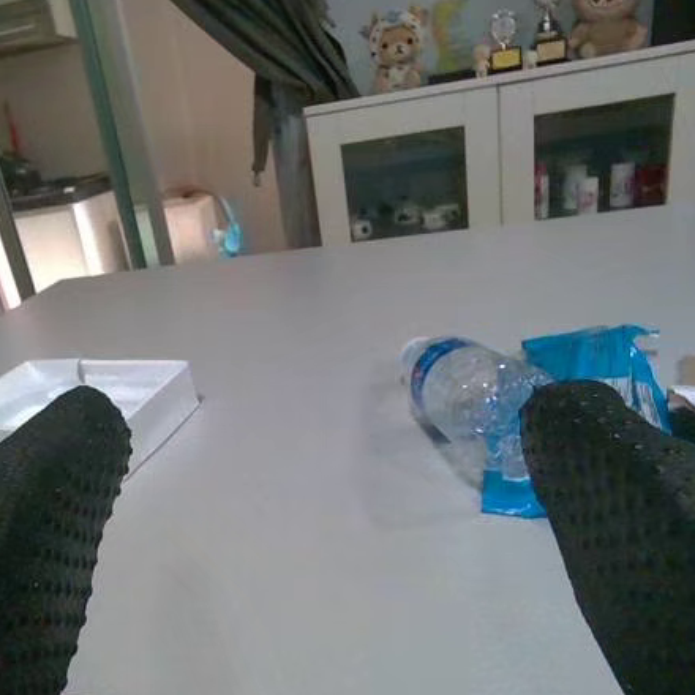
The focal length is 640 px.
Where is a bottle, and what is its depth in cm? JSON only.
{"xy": [469, 389], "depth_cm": 30.5}
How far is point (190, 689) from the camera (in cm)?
24.7
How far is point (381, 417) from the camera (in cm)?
41.1
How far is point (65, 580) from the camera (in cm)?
7.6
